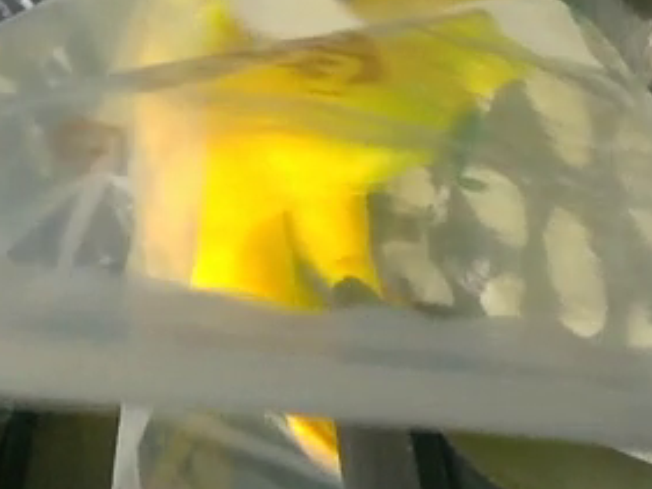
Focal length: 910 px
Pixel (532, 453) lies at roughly 8 centimetres from the camera.
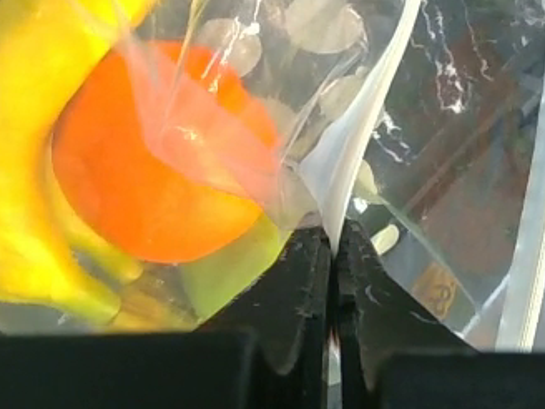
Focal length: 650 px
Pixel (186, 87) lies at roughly 19 centimetres from the camera.
